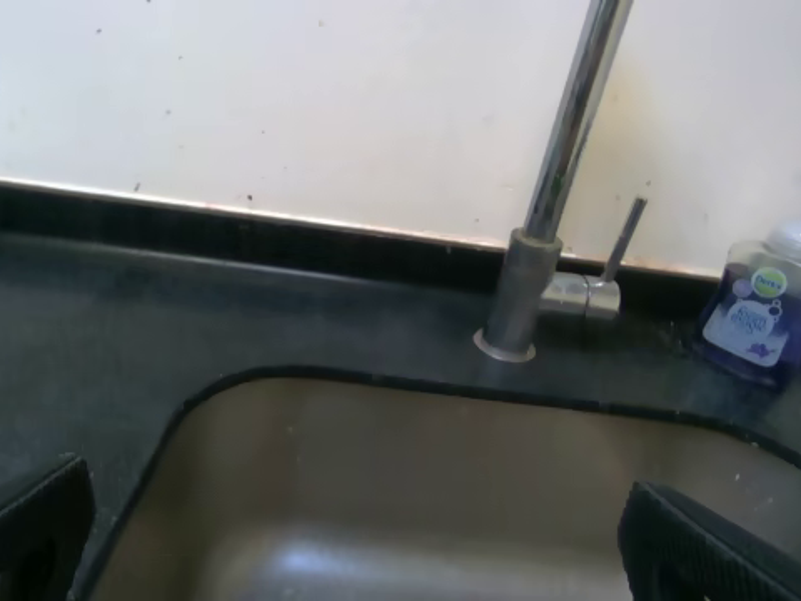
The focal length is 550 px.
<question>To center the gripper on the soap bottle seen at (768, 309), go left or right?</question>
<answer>Right.</answer>
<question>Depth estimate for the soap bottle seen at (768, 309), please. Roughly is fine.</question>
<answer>367 millimeters.</answer>
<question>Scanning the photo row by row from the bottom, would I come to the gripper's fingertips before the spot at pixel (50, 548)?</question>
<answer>No.</answer>
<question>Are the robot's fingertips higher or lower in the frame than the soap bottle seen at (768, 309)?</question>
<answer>Lower.</answer>
